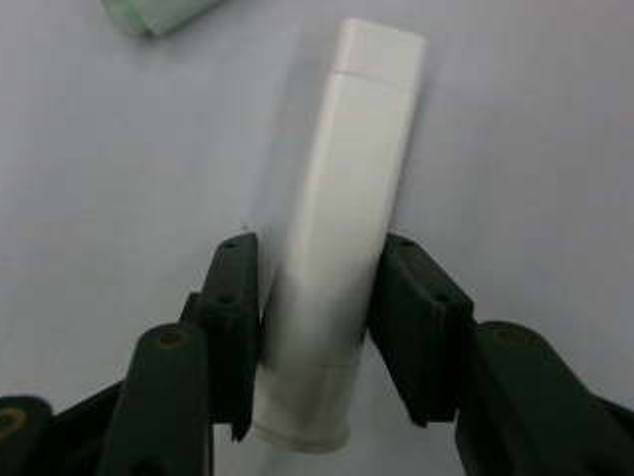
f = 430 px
Looking at this photo, what's the depth of the spot at pixel (123, 116)? Reply in plain English.
Depth: 111 mm.

Looking at this photo, what's the depth of the spot at pixel (484, 314)? Reply in plain English.
Depth: 112 mm.

Looking at this photo, what's the depth of the spot at pixel (183, 383)? Reply in plain English.
Depth: 54 mm.

Looking at this photo, what's the depth of the spot at pixel (482, 92)? Reply in plain English.
Depth: 109 mm.

Looking at this photo, what's the depth of the spot at pixel (272, 72)? Reply in plain English.
Depth: 110 mm.

Looking at this photo, what's the depth of the spot at pixel (119, 322)? Reply in plain English.
Depth: 113 mm.

How far is it from the spot at pixel (482, 92) over to the spot at pixel (438, 70)? Reply in plain English.
I get 12 mm.

From this vantage point, how far off is the spot at pixel (438, 70)? Reply in plain English.
109 mm or so.

